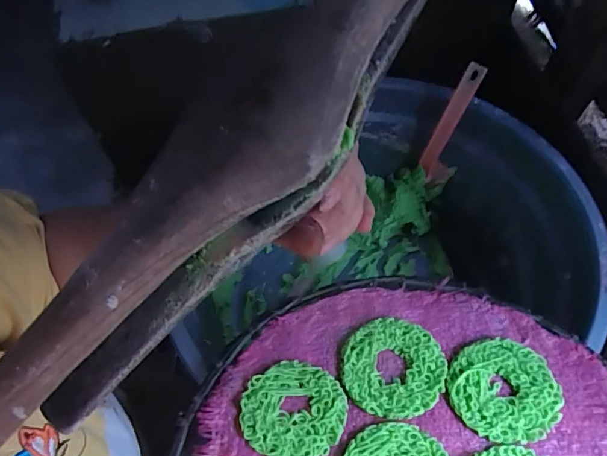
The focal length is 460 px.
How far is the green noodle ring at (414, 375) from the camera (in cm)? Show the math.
Edges: (339, 368), (447, 368)
Actual size ≈ 8.5 cm
Size in the image = 447 − 339 = 108 px
Distance = focal length × actual size ÷ size in the image = 460 × 8.5 ÷ 108 = 36.2 cm
